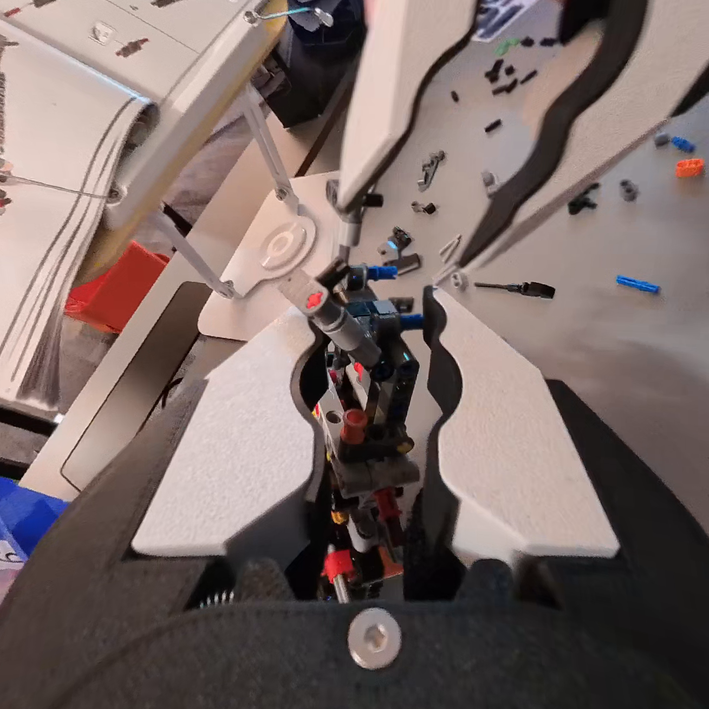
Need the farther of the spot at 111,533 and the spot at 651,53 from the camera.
the spot at 651,53
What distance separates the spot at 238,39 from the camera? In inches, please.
13.2 inches
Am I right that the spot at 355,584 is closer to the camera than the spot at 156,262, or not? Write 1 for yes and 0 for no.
1
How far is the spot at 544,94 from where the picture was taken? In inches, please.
5.4 inches
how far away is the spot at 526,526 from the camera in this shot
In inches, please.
2.5 inches
